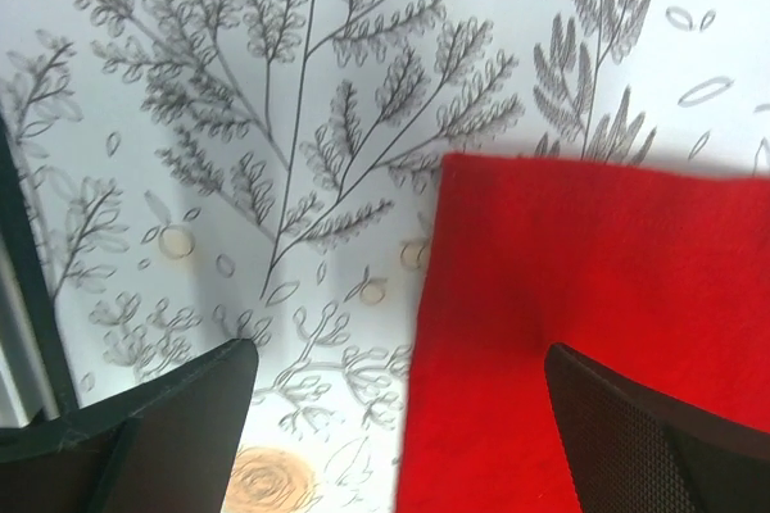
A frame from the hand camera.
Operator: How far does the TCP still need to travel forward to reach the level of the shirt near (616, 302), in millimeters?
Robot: 14 millimeters
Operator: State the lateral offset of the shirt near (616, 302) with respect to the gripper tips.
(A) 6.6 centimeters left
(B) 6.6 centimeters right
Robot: (B)
